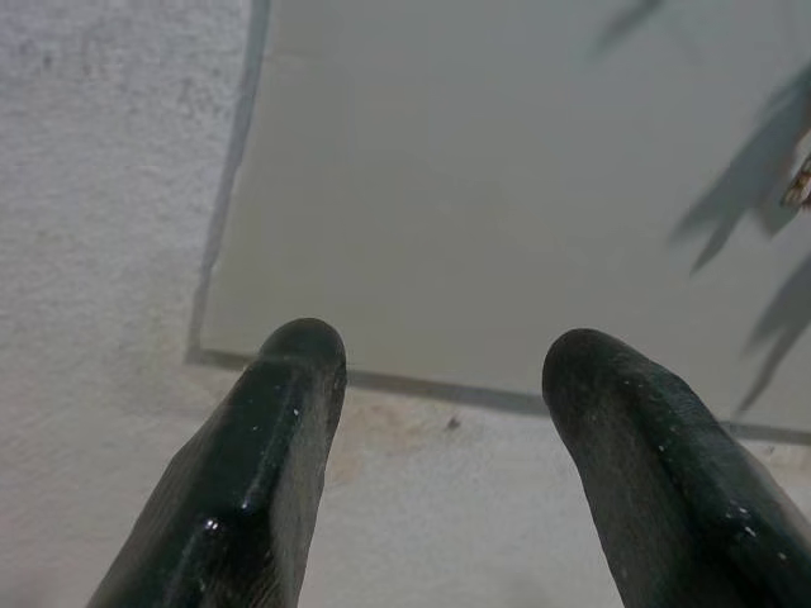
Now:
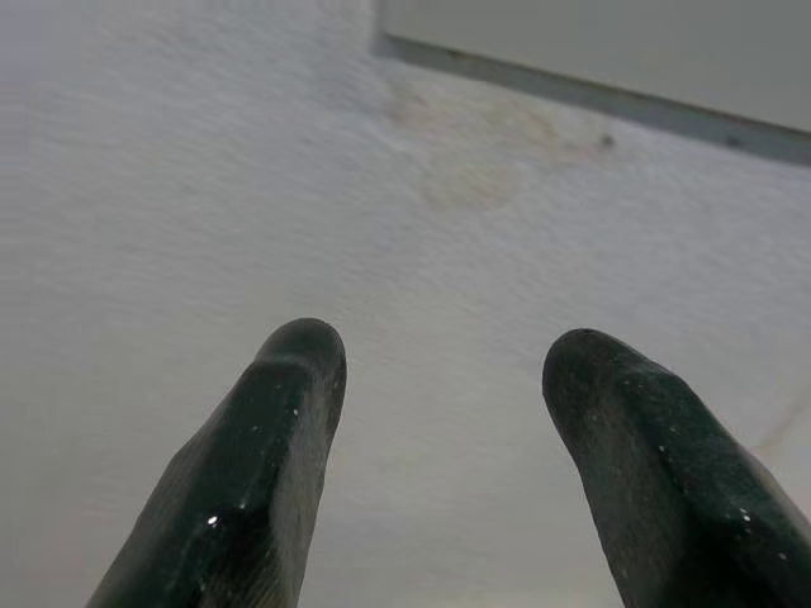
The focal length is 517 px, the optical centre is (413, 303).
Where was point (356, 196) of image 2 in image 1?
hidden
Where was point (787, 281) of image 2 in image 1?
hidden
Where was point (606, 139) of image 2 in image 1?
[452, 424]
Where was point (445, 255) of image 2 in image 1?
hidden
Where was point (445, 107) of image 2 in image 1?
hidden
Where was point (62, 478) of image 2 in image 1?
out of view
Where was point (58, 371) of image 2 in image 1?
out of view
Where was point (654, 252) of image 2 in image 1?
[510, 511]
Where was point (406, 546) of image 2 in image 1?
out of view
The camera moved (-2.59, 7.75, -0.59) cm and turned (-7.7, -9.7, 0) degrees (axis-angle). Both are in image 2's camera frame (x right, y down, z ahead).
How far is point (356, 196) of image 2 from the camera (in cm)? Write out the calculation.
Match in image 1: hidden, so can't triangulate
Depth by eye ≈ 19.1 cm
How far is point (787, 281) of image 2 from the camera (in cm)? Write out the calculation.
Match in image 1: hidden, so can't triangulate
Depth by eye ≈ 22.9 cm
